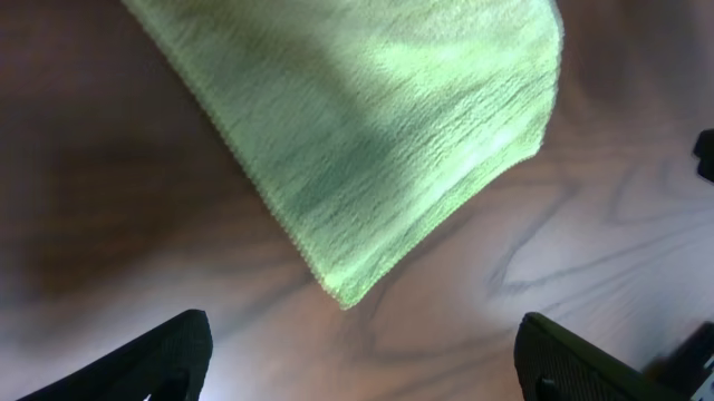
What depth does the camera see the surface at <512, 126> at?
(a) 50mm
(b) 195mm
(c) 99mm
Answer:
b
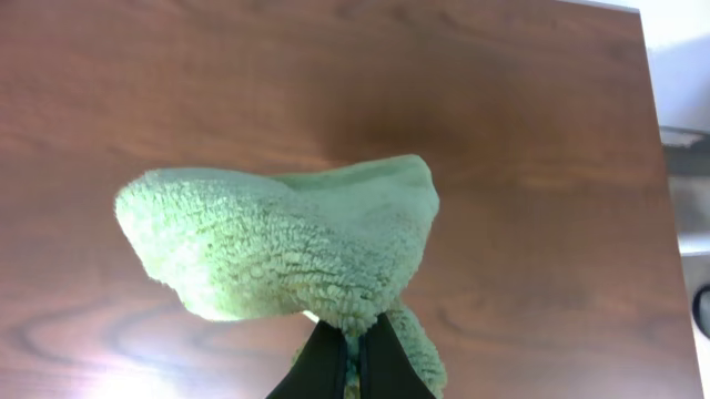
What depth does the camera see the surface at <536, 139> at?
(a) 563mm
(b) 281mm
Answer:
a
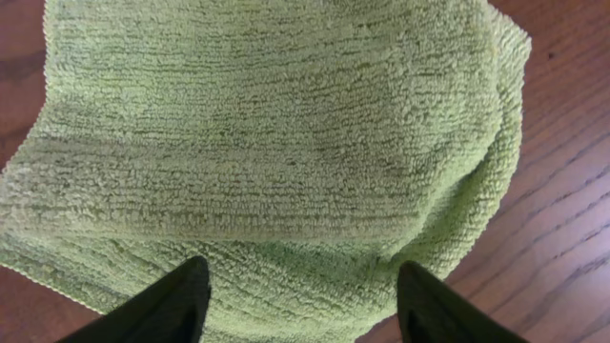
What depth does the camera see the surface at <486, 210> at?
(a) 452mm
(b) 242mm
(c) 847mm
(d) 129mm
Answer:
d
